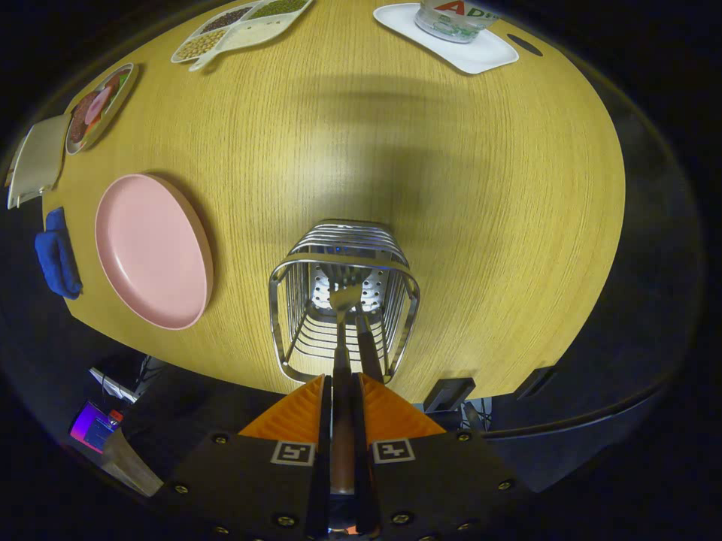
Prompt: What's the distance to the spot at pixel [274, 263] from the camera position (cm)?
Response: The depth is 23.5 centimetres.

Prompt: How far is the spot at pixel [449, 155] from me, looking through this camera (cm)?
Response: The depth is 17.6 centimetres.

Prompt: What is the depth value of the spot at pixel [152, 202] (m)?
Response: 0.196 metres or so.

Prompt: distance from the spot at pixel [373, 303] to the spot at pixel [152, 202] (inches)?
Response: Around 11.1 inches, point to point.

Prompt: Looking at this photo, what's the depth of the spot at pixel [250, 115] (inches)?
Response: Somewhere near 6.7 inches.

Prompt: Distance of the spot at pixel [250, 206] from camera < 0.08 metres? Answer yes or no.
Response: No.

